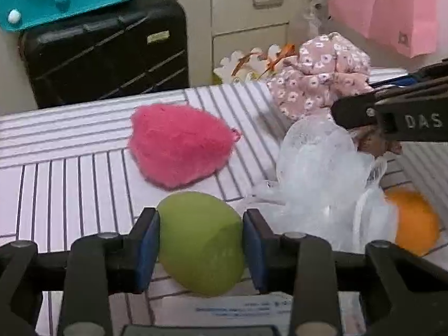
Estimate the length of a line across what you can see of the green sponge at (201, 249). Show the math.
Physical size ≈ 4.2 cm
Edge pixels: (200, 193), (202, 296)
Size in the image = sqrt((202 - 200)^2 + (296 - 193)^2) = 103 px
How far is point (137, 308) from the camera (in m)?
0.18
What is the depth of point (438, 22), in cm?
68.8
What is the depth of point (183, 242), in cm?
14.5
